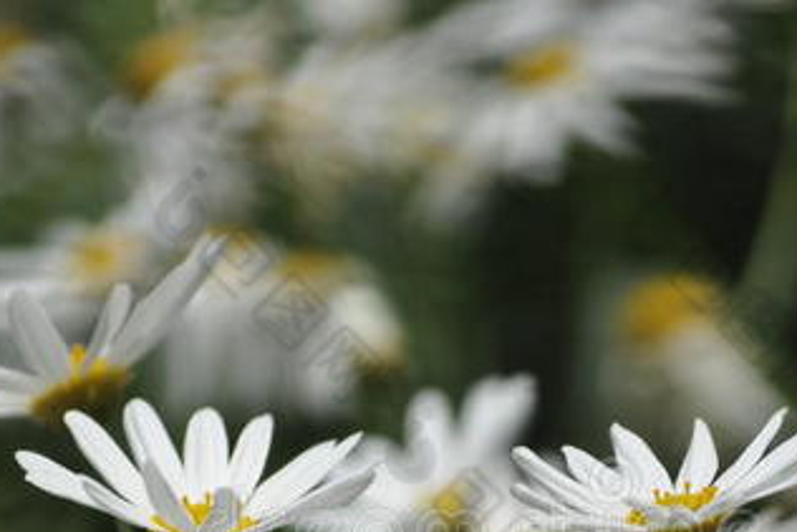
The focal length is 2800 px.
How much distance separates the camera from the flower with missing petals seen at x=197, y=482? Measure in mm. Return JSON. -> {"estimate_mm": 364}
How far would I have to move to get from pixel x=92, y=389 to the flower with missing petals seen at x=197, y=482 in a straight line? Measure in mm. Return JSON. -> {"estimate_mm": 24}
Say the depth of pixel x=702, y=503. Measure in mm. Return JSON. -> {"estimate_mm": 337}
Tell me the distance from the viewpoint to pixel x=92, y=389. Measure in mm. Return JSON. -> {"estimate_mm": 378}
